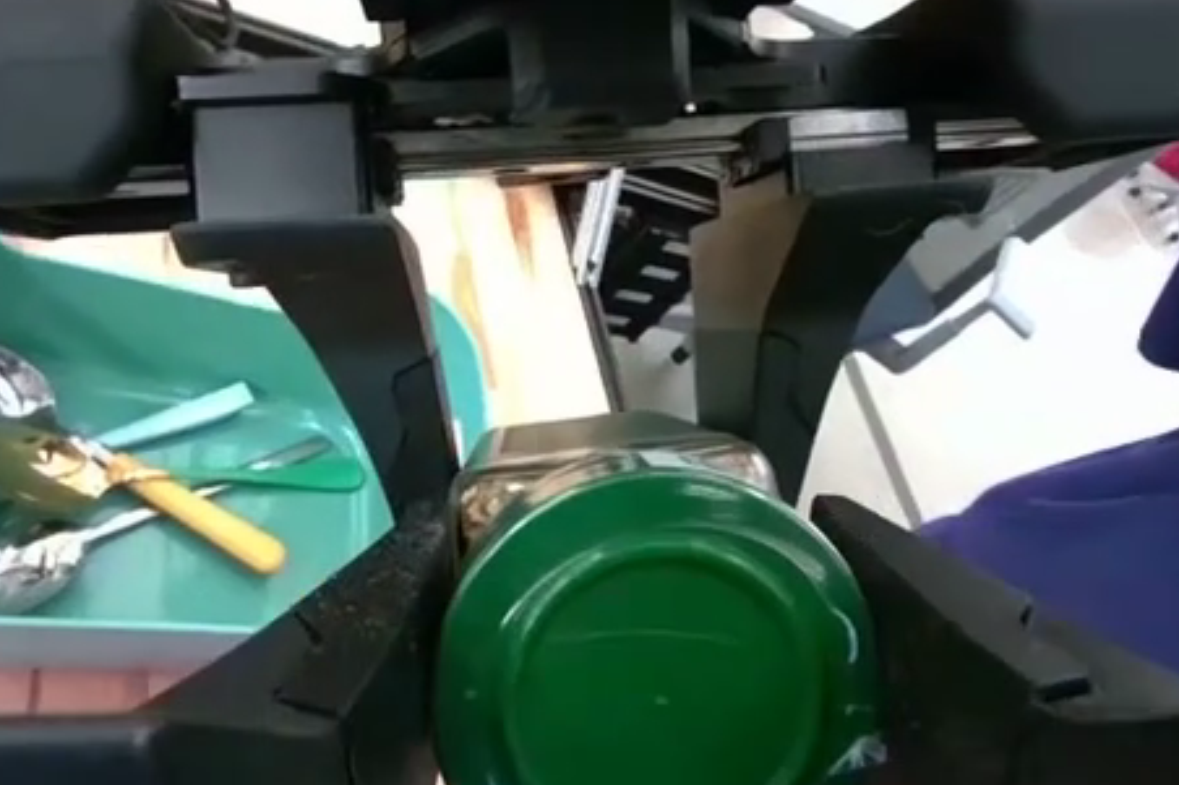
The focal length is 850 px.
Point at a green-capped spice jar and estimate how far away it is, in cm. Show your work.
Pixel: (658, 666)
Edge pixels: (444, 632), (867, 632)
Span in the image = 867 - 444 = 423 px
True span ≈ 4.0 cm
Depth = focal length × true span / span in the image = 850 × 4.0 / 423 = 8.0 cm
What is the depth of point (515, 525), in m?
0.080
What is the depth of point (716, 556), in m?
0.077
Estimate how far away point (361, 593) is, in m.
0.078
